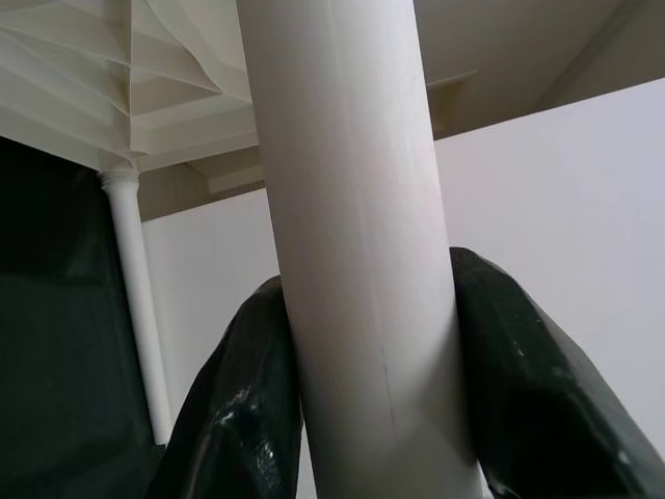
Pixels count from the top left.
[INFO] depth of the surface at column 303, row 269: 69 millimetres.
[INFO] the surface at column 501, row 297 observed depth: 66 millimetres.
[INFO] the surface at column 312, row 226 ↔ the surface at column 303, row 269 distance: 7 millimetres.
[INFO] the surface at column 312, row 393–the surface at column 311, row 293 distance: 17 millimetres.
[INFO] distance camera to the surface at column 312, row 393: 71 millimetres.
